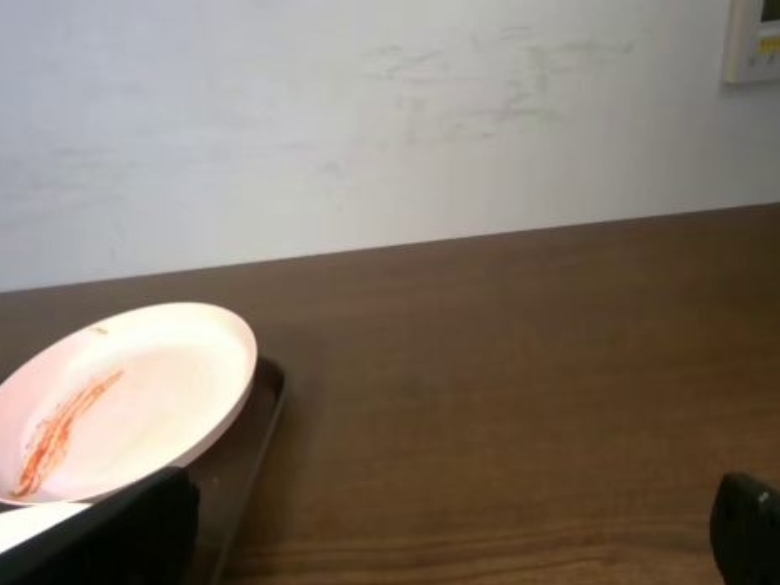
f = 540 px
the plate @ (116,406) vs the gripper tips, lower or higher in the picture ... higher
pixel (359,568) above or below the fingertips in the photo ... below
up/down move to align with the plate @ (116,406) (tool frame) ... 16.4 cm down
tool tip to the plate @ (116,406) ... 38.8 cm
